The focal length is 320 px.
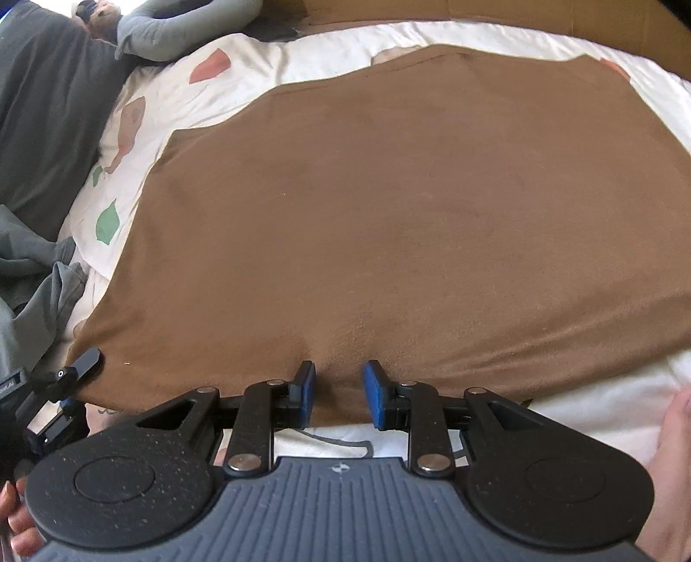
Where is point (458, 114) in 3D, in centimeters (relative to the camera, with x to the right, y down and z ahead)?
(9.8, -15.6, 23.6)

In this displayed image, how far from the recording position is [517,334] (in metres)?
0.152

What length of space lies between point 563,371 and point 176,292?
0.274 m

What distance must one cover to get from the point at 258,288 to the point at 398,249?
97 millimetres

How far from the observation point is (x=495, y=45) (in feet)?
0.910

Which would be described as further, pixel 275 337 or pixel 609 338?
pixel 275 337

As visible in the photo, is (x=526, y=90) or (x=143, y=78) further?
(x=143, y=78)

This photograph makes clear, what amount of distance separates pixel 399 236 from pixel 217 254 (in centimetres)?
14.2

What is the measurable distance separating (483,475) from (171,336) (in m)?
0.233

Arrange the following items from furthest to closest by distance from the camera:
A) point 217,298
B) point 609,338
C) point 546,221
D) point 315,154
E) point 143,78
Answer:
point 143,78, point 315,154, point 217,298, point 546,221, point 609,338

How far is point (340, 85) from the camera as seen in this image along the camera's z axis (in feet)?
0.965

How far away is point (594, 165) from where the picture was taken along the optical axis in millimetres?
180

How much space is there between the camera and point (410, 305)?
6.99 inches

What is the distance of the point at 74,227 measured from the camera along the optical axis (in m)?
0.380

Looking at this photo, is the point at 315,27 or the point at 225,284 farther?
the point at 315,27

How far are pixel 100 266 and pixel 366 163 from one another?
31.8cm

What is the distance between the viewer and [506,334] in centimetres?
15.4

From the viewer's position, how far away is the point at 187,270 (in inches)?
9.65

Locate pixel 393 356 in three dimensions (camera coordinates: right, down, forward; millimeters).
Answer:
(26, 33, 169)

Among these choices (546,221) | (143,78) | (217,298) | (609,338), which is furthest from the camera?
(143,78)

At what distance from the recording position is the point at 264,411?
0.078 metres

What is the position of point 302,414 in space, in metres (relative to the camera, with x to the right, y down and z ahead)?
(-0.013, 0.036, 0.092)

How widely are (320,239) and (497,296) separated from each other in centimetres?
12.1
